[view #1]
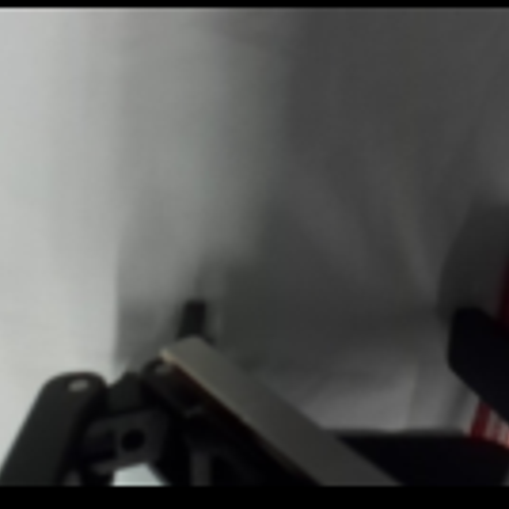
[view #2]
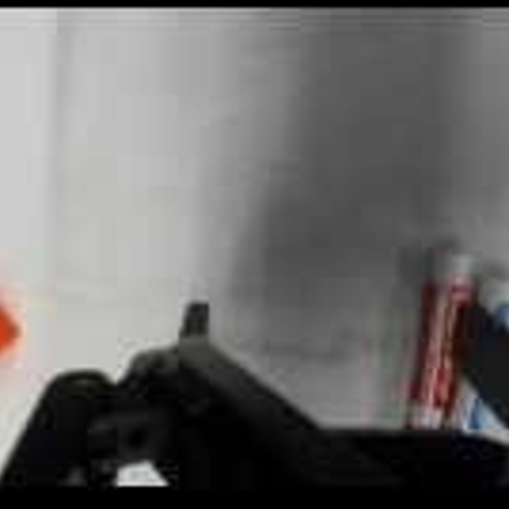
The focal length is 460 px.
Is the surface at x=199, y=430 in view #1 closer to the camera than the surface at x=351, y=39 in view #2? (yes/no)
yes

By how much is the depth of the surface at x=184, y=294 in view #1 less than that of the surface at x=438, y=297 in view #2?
10.1 cm

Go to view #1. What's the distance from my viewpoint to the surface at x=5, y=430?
16.5 cm

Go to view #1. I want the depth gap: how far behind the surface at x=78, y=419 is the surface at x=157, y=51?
5.3 cm

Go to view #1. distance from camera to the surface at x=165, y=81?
14.3 cm

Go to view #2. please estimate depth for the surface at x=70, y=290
27.1 cm

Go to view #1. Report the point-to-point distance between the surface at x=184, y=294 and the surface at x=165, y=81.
6.9 cm

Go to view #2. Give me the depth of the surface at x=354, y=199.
26.0 cm

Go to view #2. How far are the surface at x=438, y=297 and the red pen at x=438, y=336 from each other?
2.1 cm

